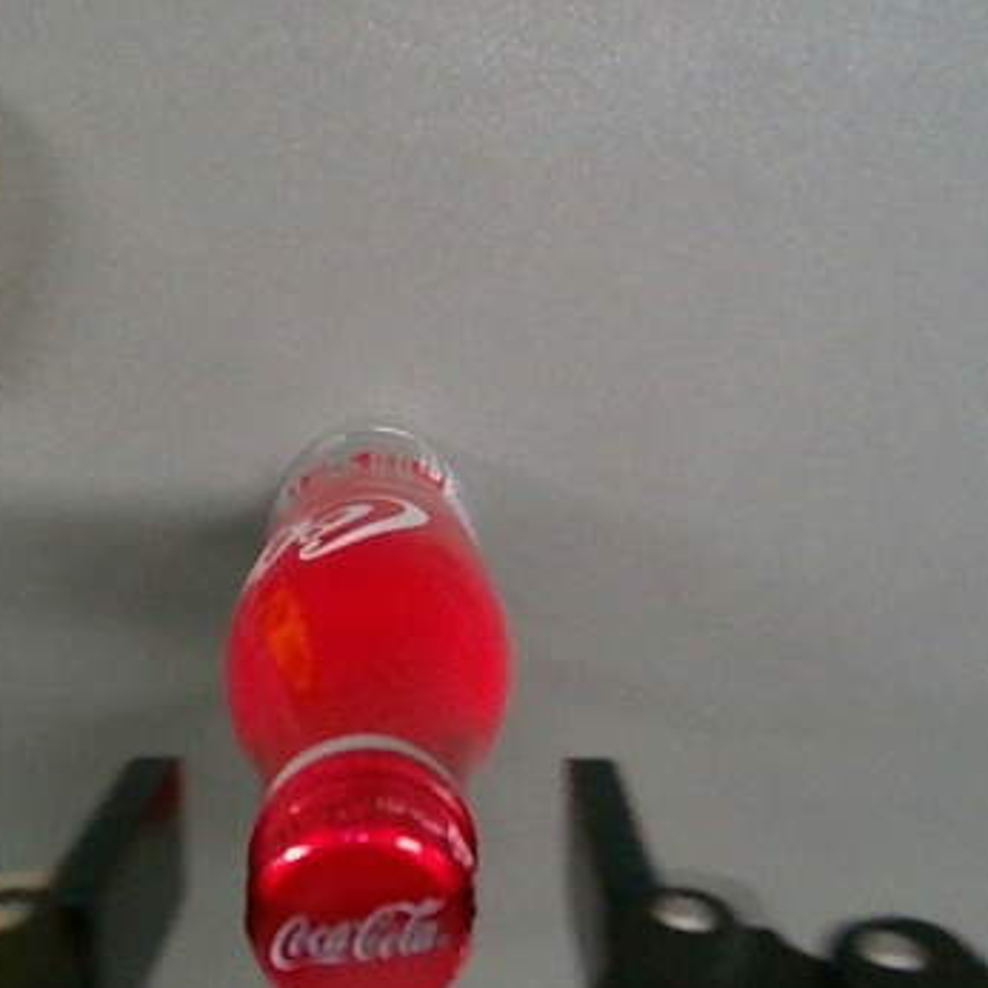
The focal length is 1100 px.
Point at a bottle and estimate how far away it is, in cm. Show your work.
Pixel: (366, 675)
Edges: (235, 722), (498, 722)
Span in the image = 498 − 235 = 263 px
True span ≈ 3.9 cm
Distance = focal length × true span / span in the image = 1100 × 3.9 / 263 = 16.3 cm
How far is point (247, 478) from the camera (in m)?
0.29
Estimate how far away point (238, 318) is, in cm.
28.5
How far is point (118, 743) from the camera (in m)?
0.30
